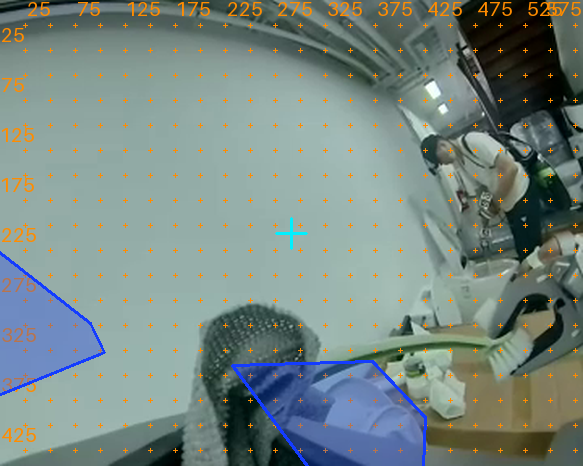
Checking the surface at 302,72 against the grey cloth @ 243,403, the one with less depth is the grey cloth @ 243,403.
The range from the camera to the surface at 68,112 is 49.7 centimetres.
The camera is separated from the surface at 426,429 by 55.3 centimetres.
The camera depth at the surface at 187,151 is 71.2 centimetres.
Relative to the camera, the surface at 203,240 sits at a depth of 63.9 centimetres.
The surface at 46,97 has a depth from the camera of 46.1 centimetres.
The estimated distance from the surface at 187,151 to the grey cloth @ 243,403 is 77.8 centimetres.
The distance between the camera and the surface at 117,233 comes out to 49.1 centimetres.
